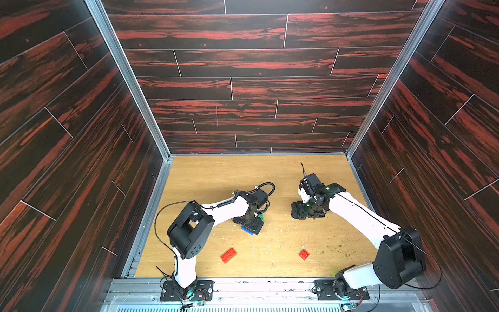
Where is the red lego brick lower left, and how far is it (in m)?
(229, 254), 0.829 m
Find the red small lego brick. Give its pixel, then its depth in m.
(304, 254), 0.826 m
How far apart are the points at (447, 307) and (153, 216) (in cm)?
123.2
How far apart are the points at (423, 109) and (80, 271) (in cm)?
134.2
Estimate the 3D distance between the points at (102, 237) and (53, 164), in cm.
32.5
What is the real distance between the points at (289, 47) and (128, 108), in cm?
75.9
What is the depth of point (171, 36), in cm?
75.0
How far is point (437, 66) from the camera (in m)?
0.68
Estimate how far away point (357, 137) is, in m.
1.13
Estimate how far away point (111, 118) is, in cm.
76.8
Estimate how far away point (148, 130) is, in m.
1.07
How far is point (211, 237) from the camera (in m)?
0.89
